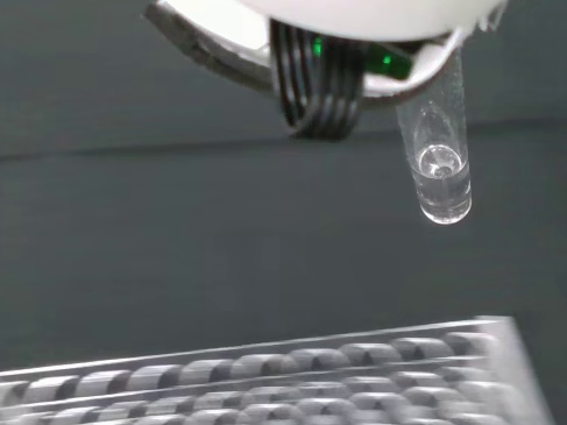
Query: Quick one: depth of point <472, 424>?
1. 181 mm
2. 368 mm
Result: 2. 368 mm
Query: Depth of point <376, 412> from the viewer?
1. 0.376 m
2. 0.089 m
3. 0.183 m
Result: 1. 0.376 m
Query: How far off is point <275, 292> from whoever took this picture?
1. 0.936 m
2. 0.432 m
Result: 2. 0.432 m
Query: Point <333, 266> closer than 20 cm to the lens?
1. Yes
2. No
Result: 2. No
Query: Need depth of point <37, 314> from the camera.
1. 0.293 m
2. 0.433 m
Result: 2. 0.433 m
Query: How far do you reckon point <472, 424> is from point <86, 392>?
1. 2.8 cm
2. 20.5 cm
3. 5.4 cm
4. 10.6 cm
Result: 2. 20.5 cm
